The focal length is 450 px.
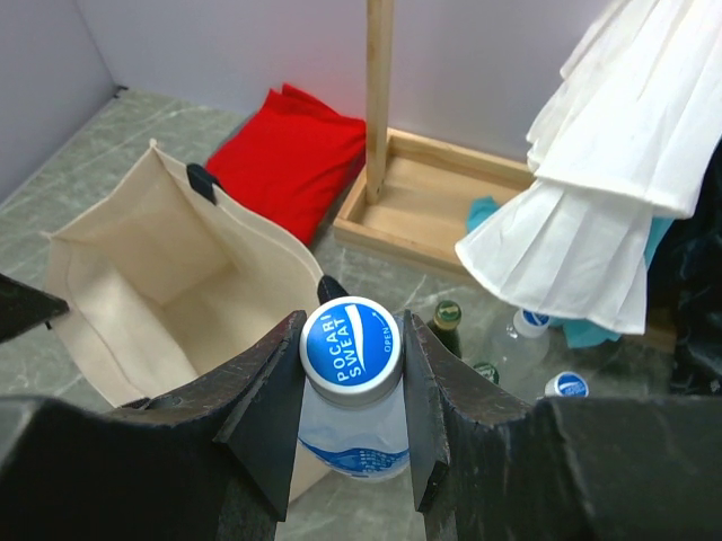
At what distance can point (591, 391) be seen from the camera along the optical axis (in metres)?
0.589

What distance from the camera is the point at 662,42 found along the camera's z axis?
10.18 inches

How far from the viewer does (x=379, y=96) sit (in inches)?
22.95

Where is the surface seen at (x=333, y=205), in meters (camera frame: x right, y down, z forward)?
(-0.062, -0.106, 0.755)

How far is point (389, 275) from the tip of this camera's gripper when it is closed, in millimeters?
537

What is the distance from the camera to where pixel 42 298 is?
0.401m

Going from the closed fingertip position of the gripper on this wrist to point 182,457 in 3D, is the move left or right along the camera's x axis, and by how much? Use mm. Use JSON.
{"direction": "left", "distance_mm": 18}

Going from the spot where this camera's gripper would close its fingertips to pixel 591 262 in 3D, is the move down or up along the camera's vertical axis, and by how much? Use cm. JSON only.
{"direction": "up", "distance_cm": 2.2}

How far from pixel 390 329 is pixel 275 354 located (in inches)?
1.48

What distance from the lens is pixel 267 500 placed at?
92mm

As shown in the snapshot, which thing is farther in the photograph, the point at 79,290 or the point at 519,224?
the point at 79,290

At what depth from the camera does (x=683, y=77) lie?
239 millimetres

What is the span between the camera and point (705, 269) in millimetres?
492

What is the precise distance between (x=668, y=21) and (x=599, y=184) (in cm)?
11.2

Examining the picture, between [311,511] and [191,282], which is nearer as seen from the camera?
[311,511]

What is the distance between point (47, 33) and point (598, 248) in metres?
0.983

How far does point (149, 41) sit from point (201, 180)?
586mm

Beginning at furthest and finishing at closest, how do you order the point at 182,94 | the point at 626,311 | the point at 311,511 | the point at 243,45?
the point at 182,94
the point at 243,45
the point at 311,511
the point at 626,311

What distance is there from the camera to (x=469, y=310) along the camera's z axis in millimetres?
654

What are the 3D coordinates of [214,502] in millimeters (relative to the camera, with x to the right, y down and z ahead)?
(-23, 35, 66)

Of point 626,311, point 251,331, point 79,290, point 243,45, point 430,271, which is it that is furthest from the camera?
point 243,45

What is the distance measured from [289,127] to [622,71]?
0.612 meters

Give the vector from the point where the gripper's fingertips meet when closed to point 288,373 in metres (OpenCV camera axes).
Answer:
(-0.015, 0.008, -0.037)

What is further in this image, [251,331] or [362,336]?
[251,331]

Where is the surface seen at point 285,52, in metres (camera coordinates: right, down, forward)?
(-0.143, -0.367, 0.751)

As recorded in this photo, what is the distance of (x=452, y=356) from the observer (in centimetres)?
10.2

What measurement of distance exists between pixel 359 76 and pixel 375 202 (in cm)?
21.1
